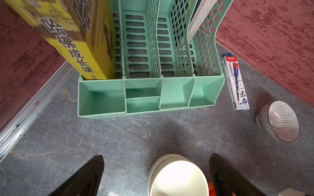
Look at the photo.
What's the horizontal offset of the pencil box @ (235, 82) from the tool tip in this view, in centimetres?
27.1 centimetres right
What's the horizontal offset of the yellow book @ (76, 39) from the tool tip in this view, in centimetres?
8.5 centimetres left
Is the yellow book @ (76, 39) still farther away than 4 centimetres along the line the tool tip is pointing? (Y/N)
Y
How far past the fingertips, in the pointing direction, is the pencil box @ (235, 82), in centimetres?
roughly 29.2 centimetres
